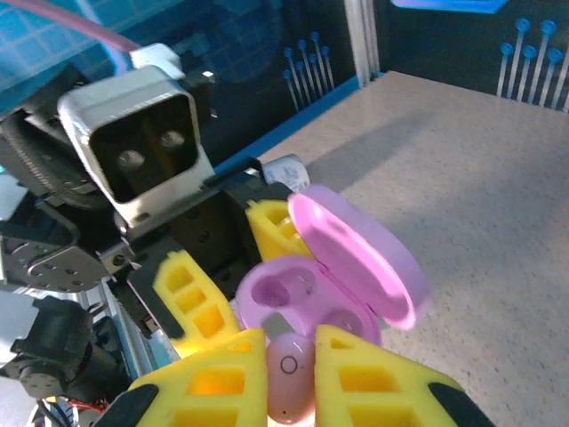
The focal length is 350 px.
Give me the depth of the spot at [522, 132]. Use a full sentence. The spot at [522, 132] appears at a camera distance of 55.2 cm.
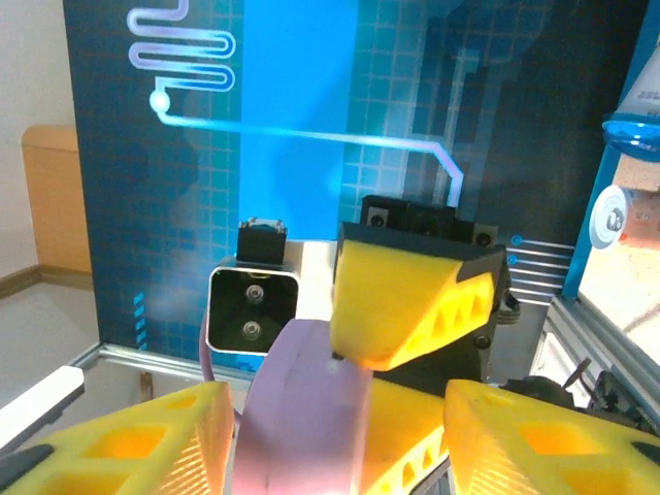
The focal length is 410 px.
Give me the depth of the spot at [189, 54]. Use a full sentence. The spot at [189, 54] appears at a camera distance of 69.4 cm.
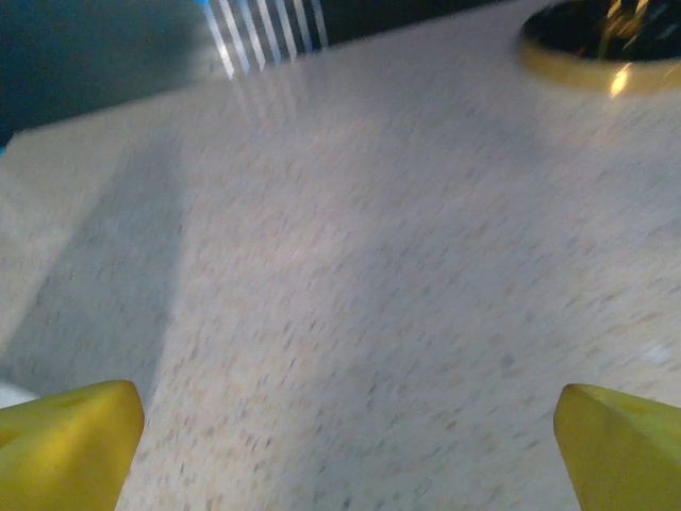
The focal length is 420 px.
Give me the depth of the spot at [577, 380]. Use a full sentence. The spot at [577, 380] appears at a camera distance of 18.1 cm.
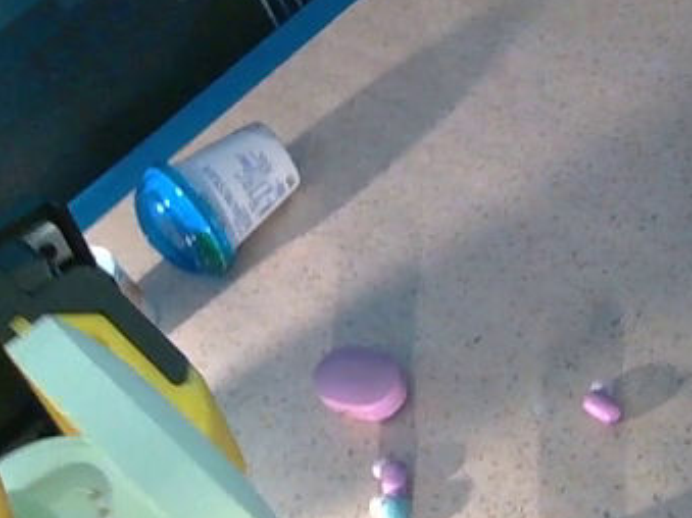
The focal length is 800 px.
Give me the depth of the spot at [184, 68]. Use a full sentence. The spot at [184, 68] appears at a camera distance of 82.3 cm.
